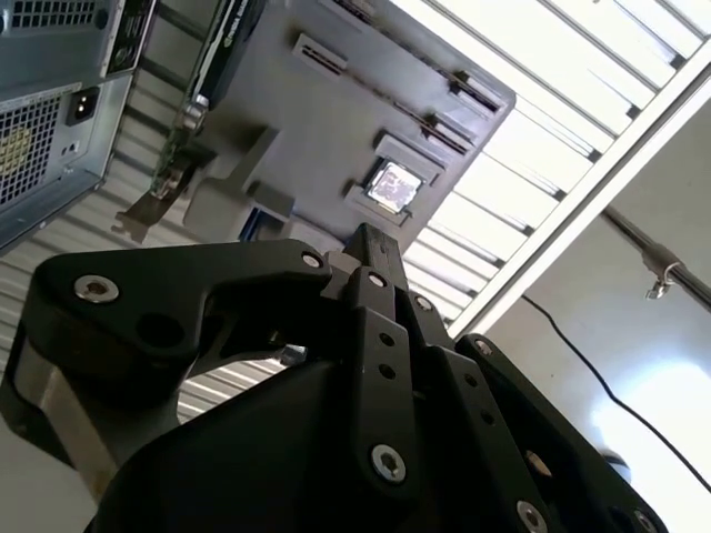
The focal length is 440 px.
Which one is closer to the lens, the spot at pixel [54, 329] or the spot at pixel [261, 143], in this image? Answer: spot at pixel [54, 329]
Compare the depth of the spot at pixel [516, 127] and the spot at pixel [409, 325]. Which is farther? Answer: spot at pixel [516, 127]
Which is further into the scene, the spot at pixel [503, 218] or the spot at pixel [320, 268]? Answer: spot at pixel [503, 218]
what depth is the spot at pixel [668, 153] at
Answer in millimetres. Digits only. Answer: 1147
